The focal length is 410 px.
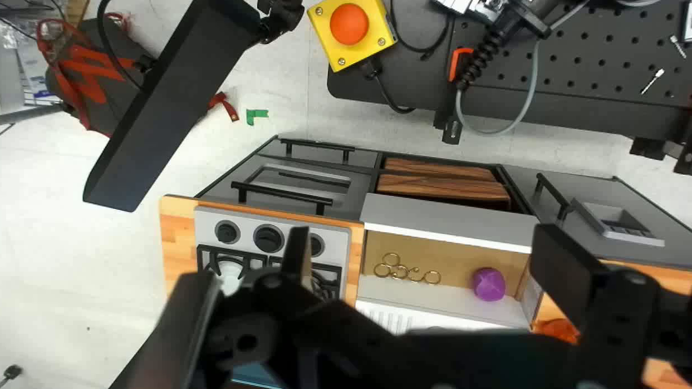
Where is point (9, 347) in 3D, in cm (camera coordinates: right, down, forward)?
(-168.9, 77.0, 207.2)

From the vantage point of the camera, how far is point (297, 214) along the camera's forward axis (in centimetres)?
78.4

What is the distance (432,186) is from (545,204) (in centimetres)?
25.9

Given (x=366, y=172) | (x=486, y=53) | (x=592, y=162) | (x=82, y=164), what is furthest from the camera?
(x=82, y=164)

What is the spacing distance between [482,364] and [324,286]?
0.732m

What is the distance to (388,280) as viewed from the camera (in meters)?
0.878

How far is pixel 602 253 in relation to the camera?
0.712 m

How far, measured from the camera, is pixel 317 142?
48.98 inches

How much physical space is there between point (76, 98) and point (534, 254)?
1543 millimetres

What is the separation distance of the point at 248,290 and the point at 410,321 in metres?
0.738

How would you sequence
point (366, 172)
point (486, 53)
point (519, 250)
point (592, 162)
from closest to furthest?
point (486, 53)
point (519, 250)
point (366, 172)
point (592, 162)

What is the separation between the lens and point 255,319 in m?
0.110

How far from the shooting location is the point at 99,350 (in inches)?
77.36

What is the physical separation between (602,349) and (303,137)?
1287 mm

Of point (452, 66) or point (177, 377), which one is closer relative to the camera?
point (177, 377)

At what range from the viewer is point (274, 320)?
0.345ft

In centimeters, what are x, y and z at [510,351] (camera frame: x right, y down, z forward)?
(3.6, 3.4, 8.8)

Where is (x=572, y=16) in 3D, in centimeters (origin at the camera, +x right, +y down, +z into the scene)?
(27.4, -21.6, 49.2)

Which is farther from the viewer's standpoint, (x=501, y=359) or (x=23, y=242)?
(x=23, y=242)

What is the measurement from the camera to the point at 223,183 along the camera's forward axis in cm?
94.8

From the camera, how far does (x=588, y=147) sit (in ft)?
3.908

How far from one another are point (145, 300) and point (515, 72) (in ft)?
5.843
